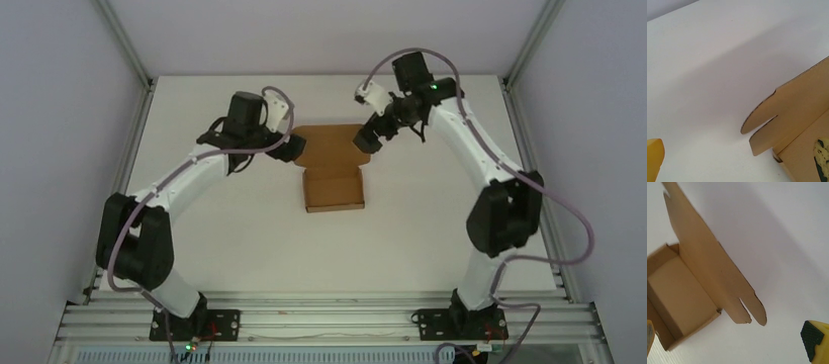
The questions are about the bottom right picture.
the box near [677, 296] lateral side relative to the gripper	left
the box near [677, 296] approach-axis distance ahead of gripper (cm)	17.2
